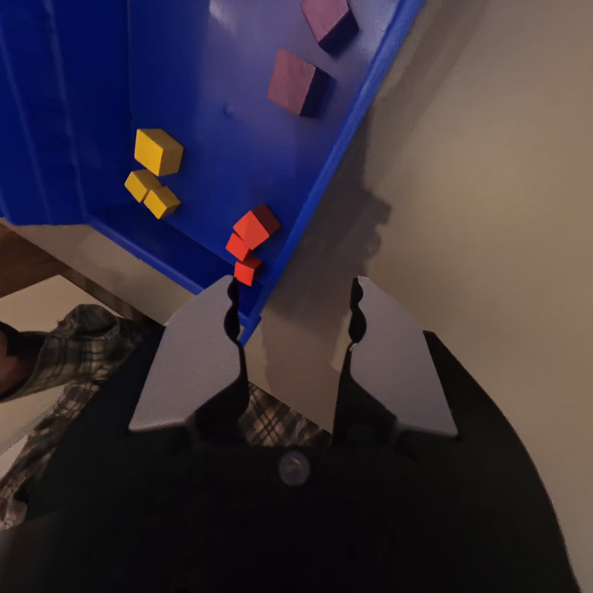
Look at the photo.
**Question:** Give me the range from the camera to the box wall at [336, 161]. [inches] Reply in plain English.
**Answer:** Along the camera's viewing axis, the box wall at [336, 161] is 3.6 inches out.

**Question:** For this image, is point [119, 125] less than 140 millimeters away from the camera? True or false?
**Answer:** False.

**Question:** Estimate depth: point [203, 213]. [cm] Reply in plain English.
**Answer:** The distance from the camera to point [203, 213] is 24.5 centimeters.

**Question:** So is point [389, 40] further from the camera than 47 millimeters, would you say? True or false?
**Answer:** True.

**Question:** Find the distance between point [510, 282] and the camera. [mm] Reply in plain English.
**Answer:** Measured from the camera, point [510, 282] is 180 millimeters away.

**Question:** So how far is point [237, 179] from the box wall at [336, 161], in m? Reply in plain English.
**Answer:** Between point [237, 179] and the box wall at [336, 161], the distance is 0.148 meters.

